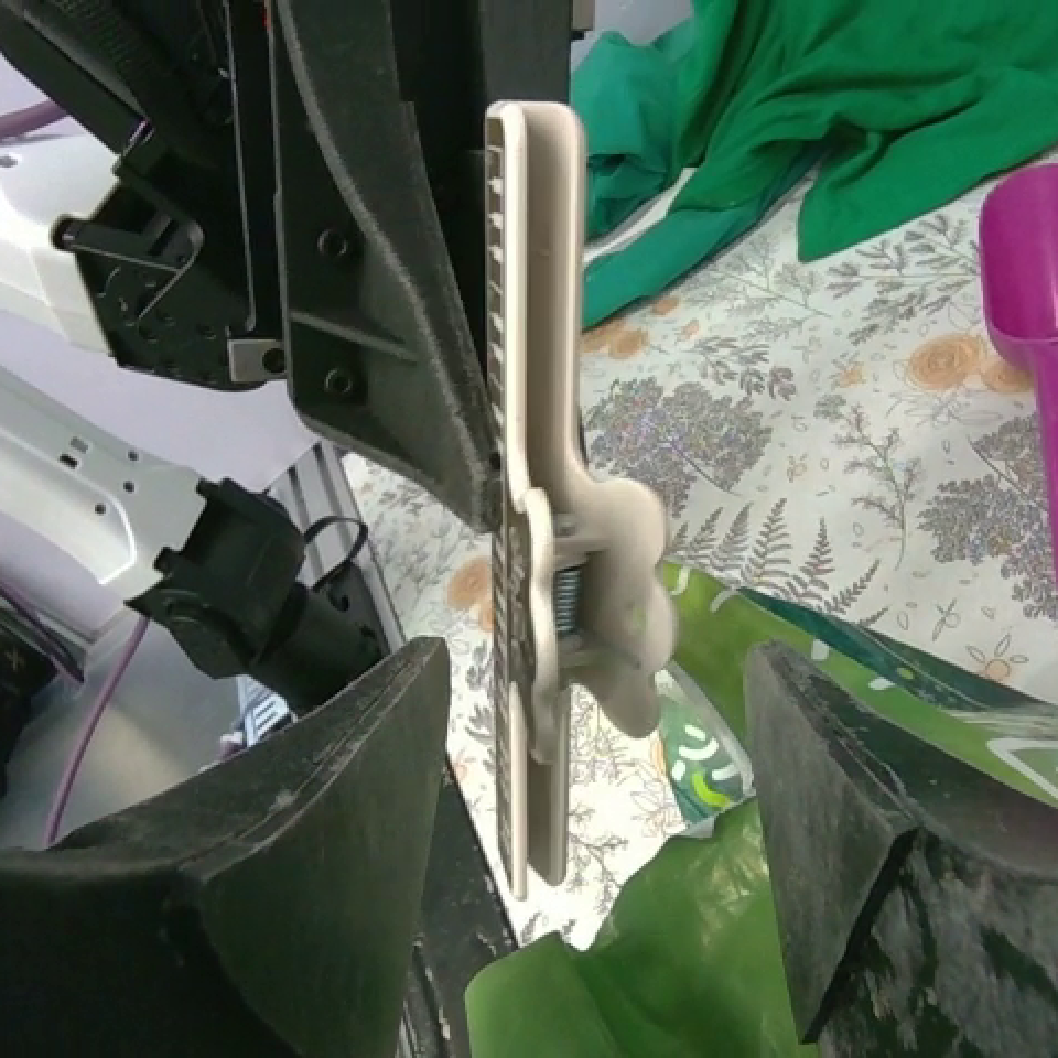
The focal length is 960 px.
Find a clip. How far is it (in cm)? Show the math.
Pixel: (576, 552)
Edges: (503, 500), (659, 498)
Span in pixels = sqrt((659 - 503)^2 + (500 - 498)^2) = 156 px
Real span: about 2.5 cm
Depth = focal length * real span / span in pixels = 960 * 2.5 / 156 = 15.4 cm
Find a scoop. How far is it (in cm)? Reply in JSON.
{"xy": [1050, 230], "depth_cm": 44.7}
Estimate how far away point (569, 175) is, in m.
0.139
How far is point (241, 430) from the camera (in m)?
0.813
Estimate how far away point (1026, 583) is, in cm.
39.2
